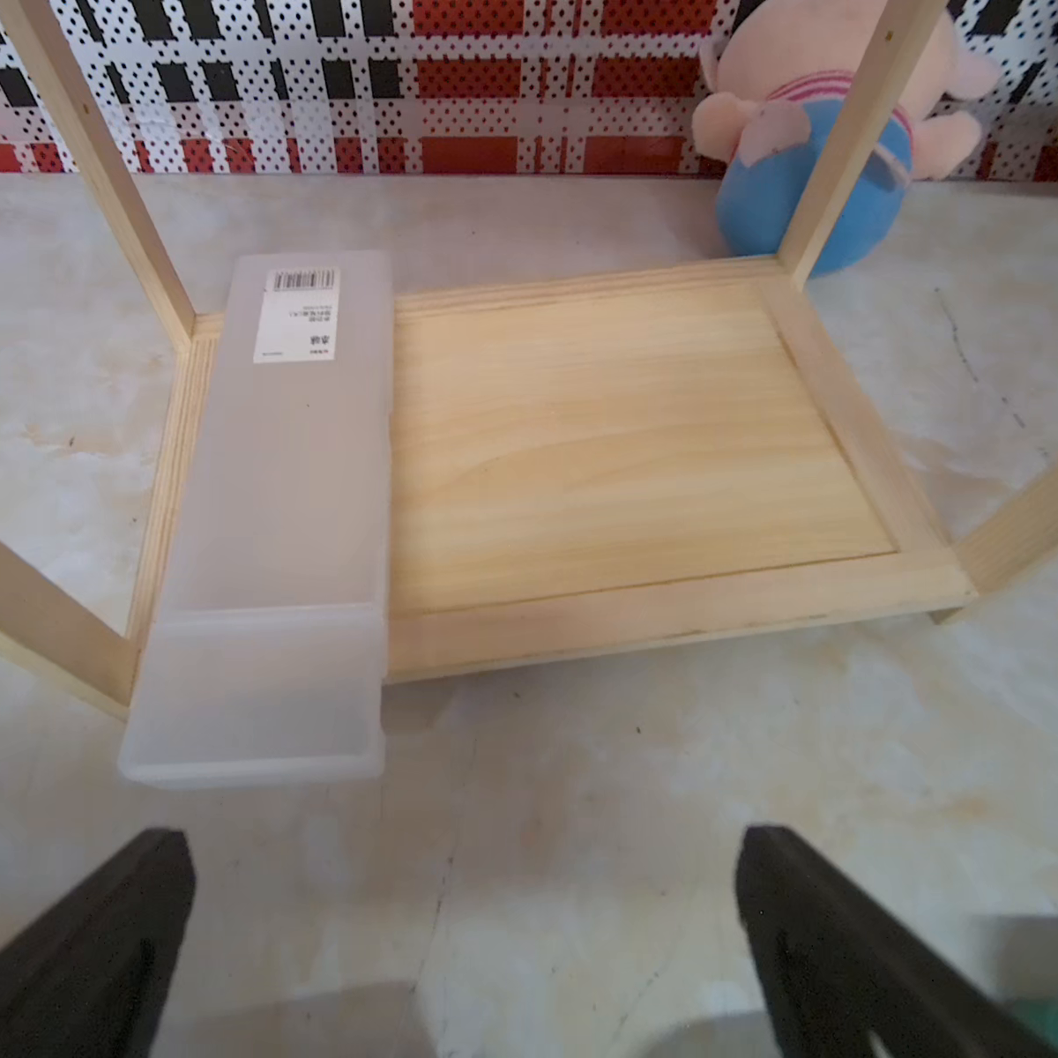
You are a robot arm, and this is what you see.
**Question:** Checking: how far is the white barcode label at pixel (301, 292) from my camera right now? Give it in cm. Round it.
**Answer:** 26 cm

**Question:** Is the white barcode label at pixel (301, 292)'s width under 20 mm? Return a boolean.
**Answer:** False

